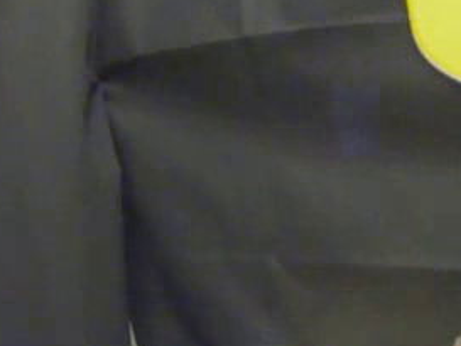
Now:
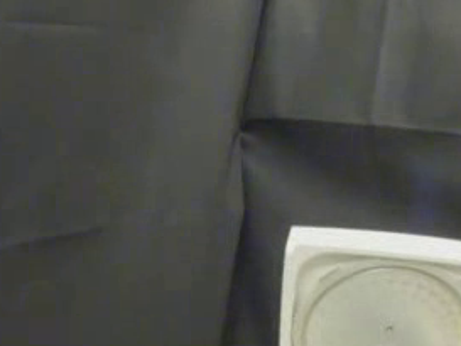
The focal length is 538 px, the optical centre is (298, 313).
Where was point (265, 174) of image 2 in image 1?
[140, 125]
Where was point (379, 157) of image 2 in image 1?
[263, 76]
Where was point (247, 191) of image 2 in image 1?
[120, 149]
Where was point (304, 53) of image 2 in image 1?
out of view
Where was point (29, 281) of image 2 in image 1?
out of view
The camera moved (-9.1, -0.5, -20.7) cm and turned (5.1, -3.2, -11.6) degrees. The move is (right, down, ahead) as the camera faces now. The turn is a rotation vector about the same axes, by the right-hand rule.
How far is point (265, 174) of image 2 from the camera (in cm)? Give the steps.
Same point in image 1: (140, 125)
Lens distortion: too large to triangulate
Depth: about 117.3 cm
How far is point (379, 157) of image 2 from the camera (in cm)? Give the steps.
Same point in image 1: (263, 76)
Lens distortion: too large to triangulate
Depth: about 102.5 cm
